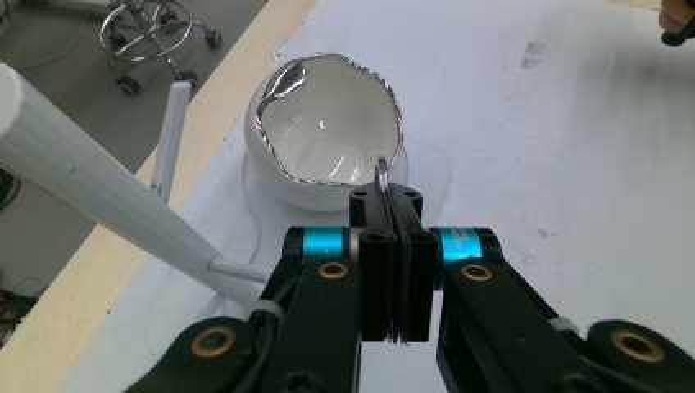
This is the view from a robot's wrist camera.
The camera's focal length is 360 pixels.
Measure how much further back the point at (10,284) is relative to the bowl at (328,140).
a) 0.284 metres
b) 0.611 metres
b
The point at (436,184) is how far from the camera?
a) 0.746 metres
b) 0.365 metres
b
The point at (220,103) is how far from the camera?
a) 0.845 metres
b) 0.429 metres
b
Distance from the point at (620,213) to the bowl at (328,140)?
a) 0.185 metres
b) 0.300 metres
b
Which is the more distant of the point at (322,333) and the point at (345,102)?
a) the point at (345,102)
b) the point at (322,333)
a
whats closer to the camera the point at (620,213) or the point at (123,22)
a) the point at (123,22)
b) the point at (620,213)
b
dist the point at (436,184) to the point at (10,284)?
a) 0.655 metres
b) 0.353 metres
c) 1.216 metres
c
